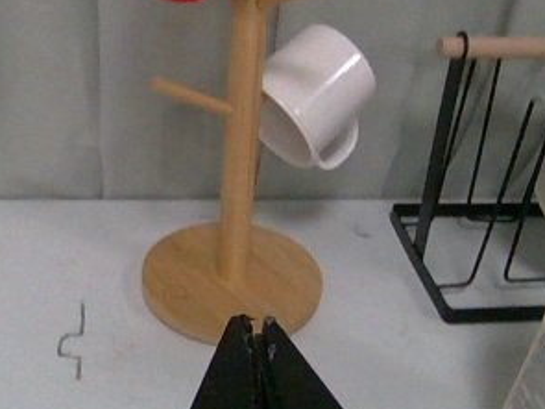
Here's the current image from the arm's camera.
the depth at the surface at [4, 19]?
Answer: roughly 48.6 centimetres
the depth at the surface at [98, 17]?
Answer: roughly 50.0 centimetres
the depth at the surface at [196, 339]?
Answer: roughly 47.9 centimetres
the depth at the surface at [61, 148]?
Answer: roughly 56.4 centimetres
